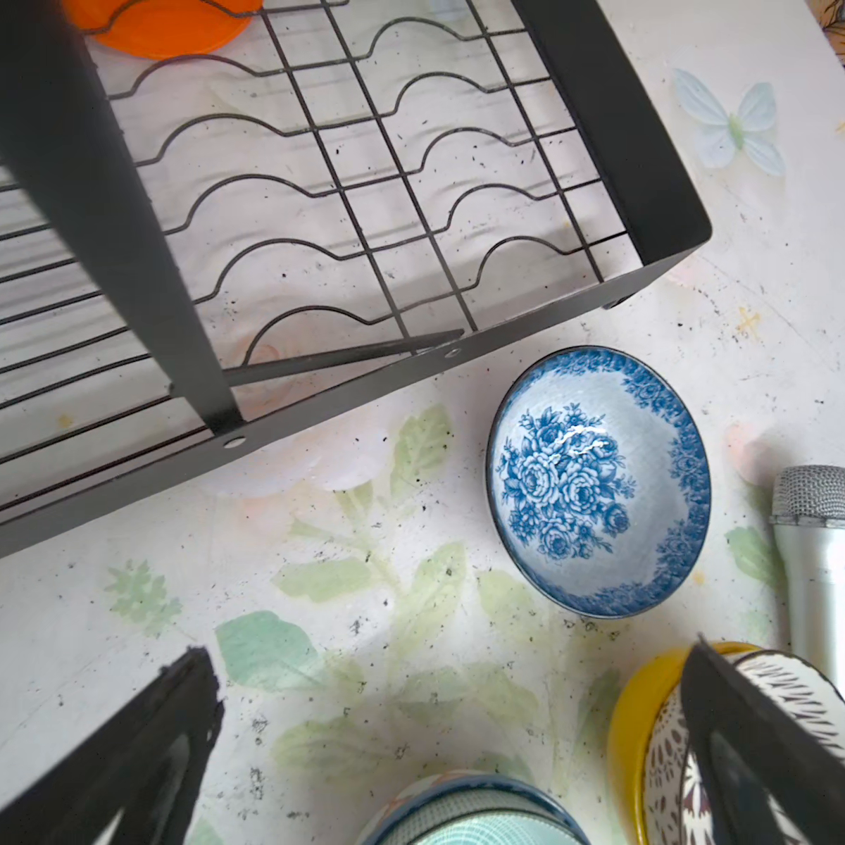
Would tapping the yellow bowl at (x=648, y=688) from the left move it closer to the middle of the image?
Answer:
no
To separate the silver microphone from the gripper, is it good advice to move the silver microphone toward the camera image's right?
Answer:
yes
